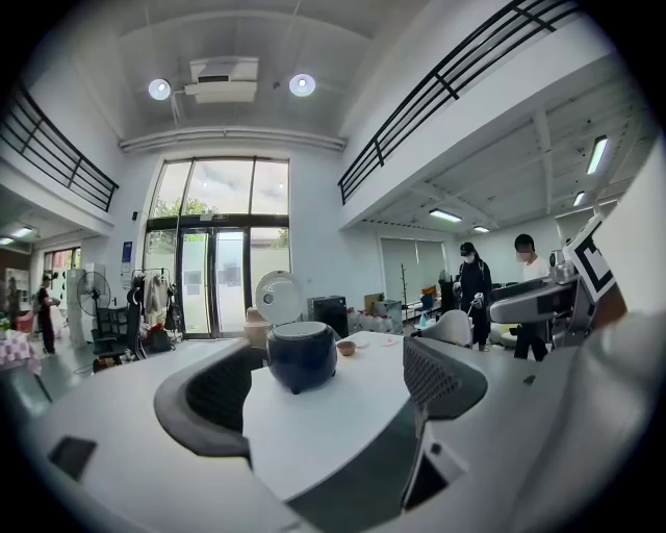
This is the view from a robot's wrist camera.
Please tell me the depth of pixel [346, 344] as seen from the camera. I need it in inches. approximately 36.4 inches
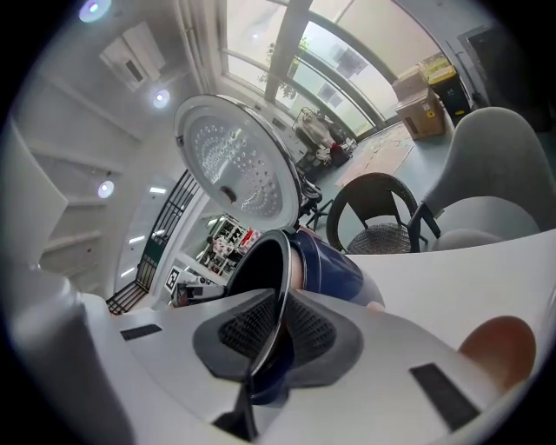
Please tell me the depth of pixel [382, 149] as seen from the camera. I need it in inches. approximately 80.6 inches
